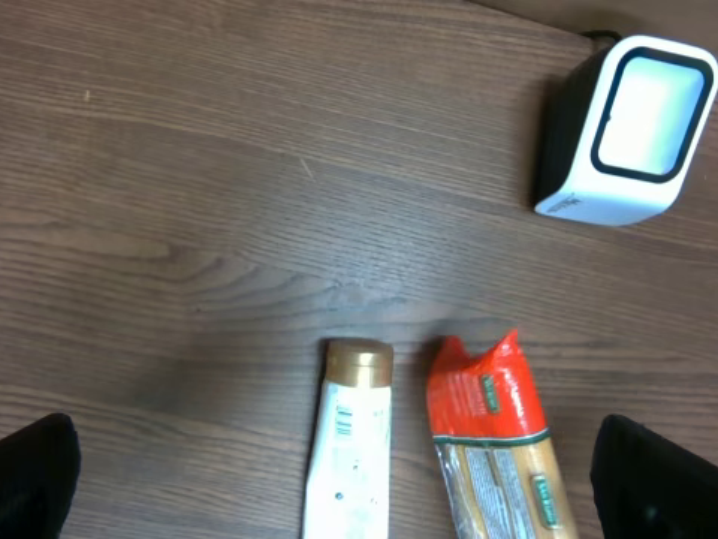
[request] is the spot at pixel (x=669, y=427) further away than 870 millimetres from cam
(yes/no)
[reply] No.
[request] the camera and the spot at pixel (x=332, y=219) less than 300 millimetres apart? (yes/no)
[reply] No.
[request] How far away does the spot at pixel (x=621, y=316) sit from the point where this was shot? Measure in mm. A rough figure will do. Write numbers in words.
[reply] Four hundred twenty-nine millimetres.
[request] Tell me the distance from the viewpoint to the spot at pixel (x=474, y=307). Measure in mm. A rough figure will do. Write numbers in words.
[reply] Four hundred four millimetres.
